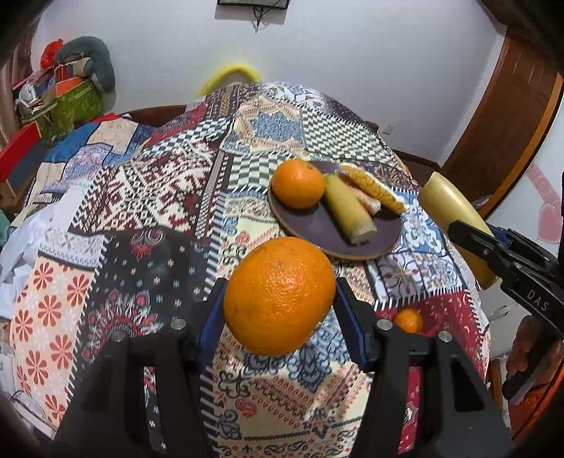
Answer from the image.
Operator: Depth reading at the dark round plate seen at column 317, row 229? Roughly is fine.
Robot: 0.26 meters
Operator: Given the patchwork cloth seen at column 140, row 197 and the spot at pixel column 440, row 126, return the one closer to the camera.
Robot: the patchwork cloth seen at column 140, row 197
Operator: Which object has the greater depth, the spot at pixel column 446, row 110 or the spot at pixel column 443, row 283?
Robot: the spot at pixel column 446, row 110
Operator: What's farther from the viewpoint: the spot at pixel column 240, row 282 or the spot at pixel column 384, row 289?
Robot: the spot at pixel column 384, row 289
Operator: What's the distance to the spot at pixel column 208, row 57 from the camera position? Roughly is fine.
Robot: 0.96 meters
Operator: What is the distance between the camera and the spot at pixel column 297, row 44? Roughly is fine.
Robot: 0.98 meters
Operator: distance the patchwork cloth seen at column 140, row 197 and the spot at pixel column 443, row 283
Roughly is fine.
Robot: 0.43 meters
